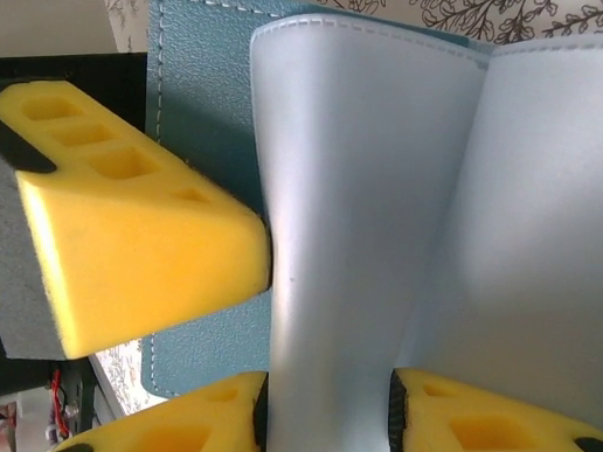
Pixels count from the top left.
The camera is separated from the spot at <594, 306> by 7.4 centimeters.
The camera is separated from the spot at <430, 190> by 8.6 centimeters.
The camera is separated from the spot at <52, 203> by 6.9 centimeters.
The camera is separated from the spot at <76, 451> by 6.4 centimeters.
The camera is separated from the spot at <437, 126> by 8.2 centimeters.
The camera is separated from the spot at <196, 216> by 7.5 centimeters.
